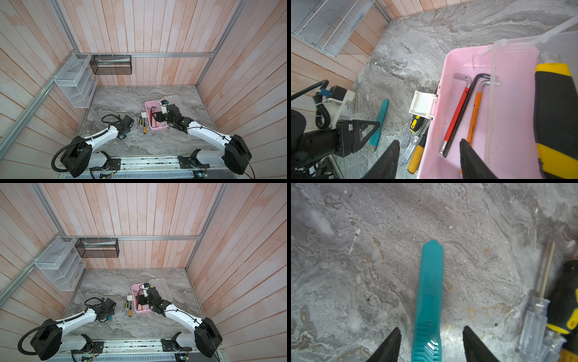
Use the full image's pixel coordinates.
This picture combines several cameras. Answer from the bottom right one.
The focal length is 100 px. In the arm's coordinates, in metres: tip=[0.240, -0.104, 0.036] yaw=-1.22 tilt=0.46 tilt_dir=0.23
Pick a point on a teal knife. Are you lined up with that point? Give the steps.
Teal knife: at (430, 279)
Where the gripper would land: (429, 325)
Gap right in the picture: about 0.002 m
Gap up in the picture: about 0.046 m
Picture right, in the arm's axes = (cos(yaw), sin(yaw)) = (cos(-1.22), sin(-1.22)) = (0.344, -0.939)
Picture up, in the arm's axes = (-sin(yaw), cos(yaw)) = (0.939, 0.344)
Move = gap right * picture right + gap up * picture up = 0.002 * (0.344, -0.939) + 0.046 * (0.939, 0.344) = (0.044, 0.014) m
Target = tip + move = (0.240, -0.104) + (0.044, 0.014) = (0.284, -0.090) m
Length of the move = sqrt(0.044^2 + 0.014^2) = 0.046 m
Lined up (within 0.02 m)? 0.046 >= 0.02, so no
